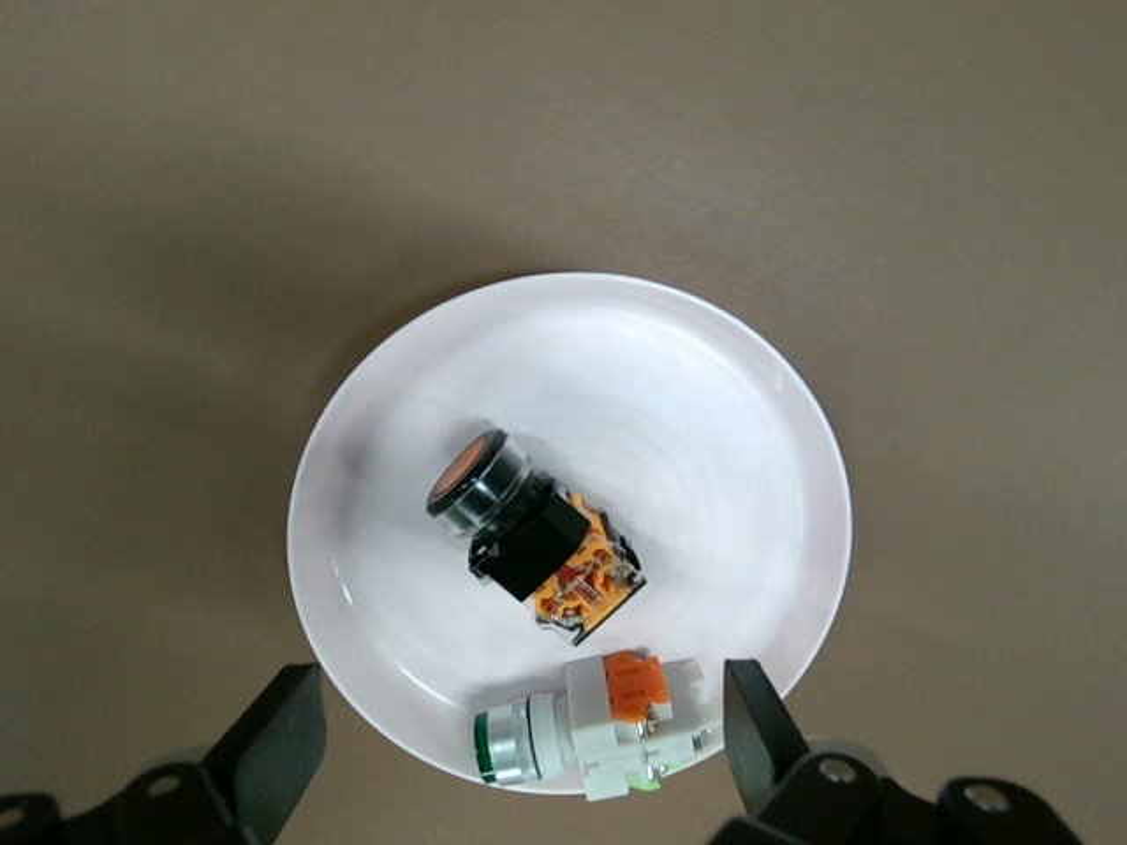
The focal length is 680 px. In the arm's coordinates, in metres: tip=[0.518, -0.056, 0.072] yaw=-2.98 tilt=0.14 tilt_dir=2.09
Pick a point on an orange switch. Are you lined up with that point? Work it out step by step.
Orange switch: pixel (529, 527)
Going straight down, the gripper lands at: (523, 585)
Gap right in the picture ≈ 0.002 m
Gap up in the picture ≈ 0.019 m
Picture right, in the arm's axes = (cos(yaw), sin(yaw)) = (cos(-2.98), sin(-2.98)) = (-0.987, -0.161)
Picture up, in the arm's axes = (-sin(yaw), cos(yaw)) = (0.161, -0.987)
Move = gap right · picture right + gap up · picture up = 0.002 · (-0.987, -0.161) + 0.019 · (0.161, -0.987) = (0.001, -0.019) m
New position = tip + move = (0.518, -0.056) + (0.001, -0.019) = (0.519, -0.075) m
Length of the move = √(0.001² + (-0.019)²) = 0.019 m
Lined up (within 0.02 m)? 0.019 < 0.02, so yes
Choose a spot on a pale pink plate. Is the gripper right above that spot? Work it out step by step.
Pale pink plate: pixel (705, 440)
Going straight down, the gripper lands at: (523, 585)
Gap right in the picture ≈ 0.062 m
Gap up in the picture ≈ 0.037 m
Picture right, in the arm's axes = (cos(yaw), sin(yaw)) = (cos(-2.98), sin(-2.98)) = (-0.987, -0.161)
Picture up, in the arm's axes = (-sin(yaw), cos(yaw)) = (0.161, -0.987)
Move = gap right · picture right + gap up · picture up = 0.062 · (-0.987, -0.161) + 0.037 · (0.161, -0.987) = (-0.055, -0.047) m
New position = tip + move = (0.518, -0.056) + (-0.055, -0.047) = (0.463, -0.103) m
Length of the move = √((-0.055)² + (-0.047)²) = 0.072 m
Lined up (within 0.02 m)? 0.072 ≥ 0.02, so no
